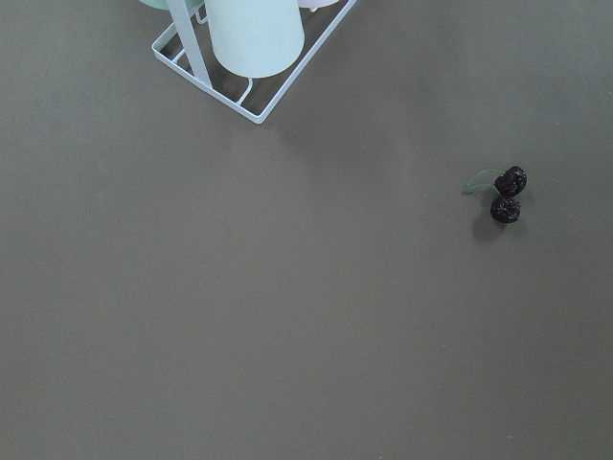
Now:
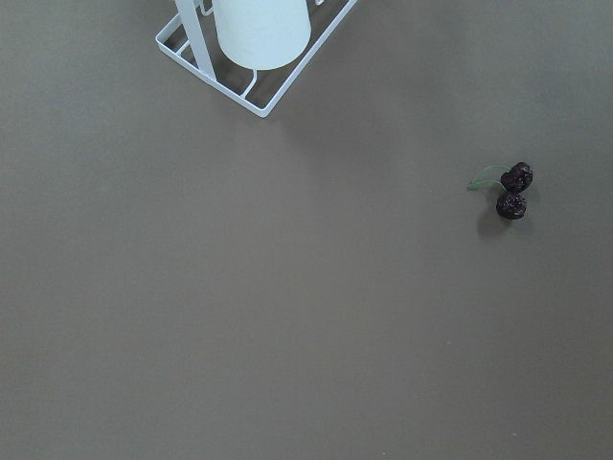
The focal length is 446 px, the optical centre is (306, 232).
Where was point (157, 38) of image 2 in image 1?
[153, 47]
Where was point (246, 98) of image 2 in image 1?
[242, 105]
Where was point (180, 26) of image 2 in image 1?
[175, 34]
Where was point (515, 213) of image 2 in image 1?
[509, 217]
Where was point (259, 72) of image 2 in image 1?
[254, 80]
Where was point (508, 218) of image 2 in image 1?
[502, 223]
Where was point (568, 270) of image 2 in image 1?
[562, 273]
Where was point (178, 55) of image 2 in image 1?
[174, 62]
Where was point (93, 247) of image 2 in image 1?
[91, 254]
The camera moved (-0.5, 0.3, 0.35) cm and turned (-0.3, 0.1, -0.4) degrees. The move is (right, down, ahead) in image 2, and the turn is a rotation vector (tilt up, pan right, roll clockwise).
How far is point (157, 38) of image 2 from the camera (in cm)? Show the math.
Match in image 1: (153, 47)
Lens distortion: small
With the camera's turn undone = (153, 47) rotated by (0.3, -0.1, 0.4) degrees = (153, 43)
Parallax in y = 43 - 38 = 5 px, too small to triangulate
Depth: about 43.9 cm
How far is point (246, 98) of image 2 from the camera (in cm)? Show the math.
Match in image 1: (242, 105)
Lens distortion: small
With the camera's turn undone = (242, 105) rotated by (0.3, -0.1, 0.4) degrees = (242, 102)
Parallax in x = 242 - 246 = -4 px, too small to triangulate
Depth: about 43.8 cm
